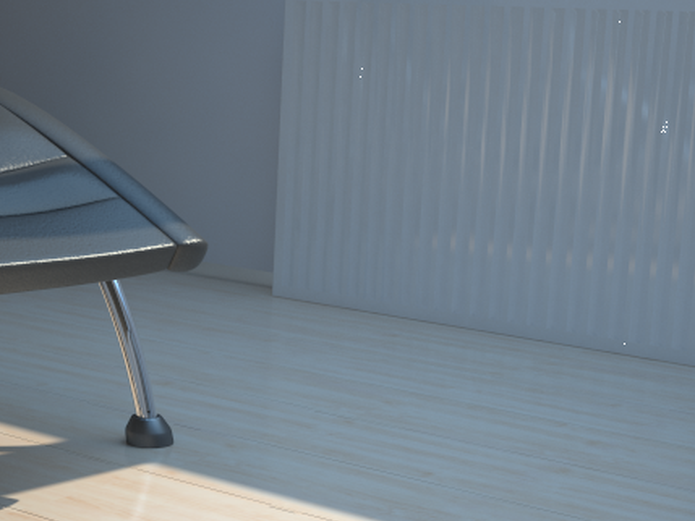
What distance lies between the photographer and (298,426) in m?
2.42

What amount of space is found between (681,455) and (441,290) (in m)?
1.22

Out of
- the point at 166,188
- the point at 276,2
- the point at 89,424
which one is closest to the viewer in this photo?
the point at 89,424

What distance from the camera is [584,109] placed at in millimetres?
3234

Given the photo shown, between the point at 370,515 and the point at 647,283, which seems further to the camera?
the point at 647,283

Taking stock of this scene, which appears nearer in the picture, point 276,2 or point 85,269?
point 85,269

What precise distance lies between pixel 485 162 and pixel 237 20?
37.0 inches

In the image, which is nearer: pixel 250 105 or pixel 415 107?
pixel 415 107

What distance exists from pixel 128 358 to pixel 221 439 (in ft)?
0.65

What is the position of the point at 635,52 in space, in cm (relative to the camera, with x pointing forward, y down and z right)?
(315, -46, 63)

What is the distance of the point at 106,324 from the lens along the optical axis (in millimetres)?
3270

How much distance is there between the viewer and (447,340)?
329cm

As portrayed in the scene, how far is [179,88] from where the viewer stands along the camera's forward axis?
13.5 ft

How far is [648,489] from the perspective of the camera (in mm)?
2134

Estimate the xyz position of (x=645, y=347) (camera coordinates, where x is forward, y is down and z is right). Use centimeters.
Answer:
(319, 19, 67)

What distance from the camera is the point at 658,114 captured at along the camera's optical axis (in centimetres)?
313

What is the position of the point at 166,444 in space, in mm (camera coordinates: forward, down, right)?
(2245, 287, -282)

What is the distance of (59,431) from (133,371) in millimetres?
170

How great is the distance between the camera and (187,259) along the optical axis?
6.69 feet

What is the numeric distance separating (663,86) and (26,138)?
153 cm

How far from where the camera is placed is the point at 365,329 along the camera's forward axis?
133 inches

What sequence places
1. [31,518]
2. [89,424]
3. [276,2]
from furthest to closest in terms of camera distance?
[276,2], [89,424], [31,518]

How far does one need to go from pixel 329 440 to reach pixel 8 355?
2.79ft
